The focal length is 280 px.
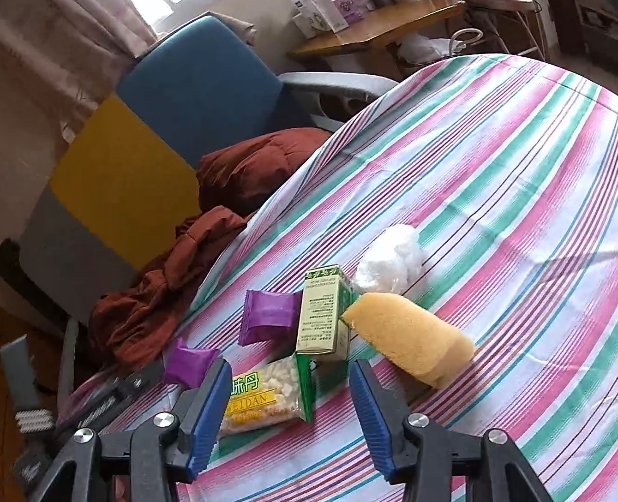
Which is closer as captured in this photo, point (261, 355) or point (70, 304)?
point (261, 355)

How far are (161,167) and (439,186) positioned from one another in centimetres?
75.8

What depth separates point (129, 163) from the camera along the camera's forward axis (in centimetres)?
69.6

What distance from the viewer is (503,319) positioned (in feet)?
0.53

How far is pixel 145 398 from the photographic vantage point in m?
0.29

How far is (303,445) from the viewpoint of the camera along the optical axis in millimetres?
178

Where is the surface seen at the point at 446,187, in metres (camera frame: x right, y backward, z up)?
(0.133, -0.249, 0.065)

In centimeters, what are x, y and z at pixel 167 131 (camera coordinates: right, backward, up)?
(-39.9, -70.0, 36.2)

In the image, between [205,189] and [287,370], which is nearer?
[287,370]

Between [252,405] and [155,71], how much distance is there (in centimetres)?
89.0

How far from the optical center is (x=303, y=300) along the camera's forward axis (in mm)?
222

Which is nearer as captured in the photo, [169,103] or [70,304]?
[169,103]

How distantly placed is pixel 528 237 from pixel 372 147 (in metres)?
0.22

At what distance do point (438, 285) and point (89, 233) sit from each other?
3.182 ft

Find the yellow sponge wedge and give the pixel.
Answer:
(411, 340)

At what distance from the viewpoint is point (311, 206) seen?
1.082 feet

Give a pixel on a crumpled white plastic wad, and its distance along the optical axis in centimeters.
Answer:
(390, 260), 19.9 centimeters

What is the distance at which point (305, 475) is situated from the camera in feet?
0.53

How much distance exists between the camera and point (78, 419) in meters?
0.11
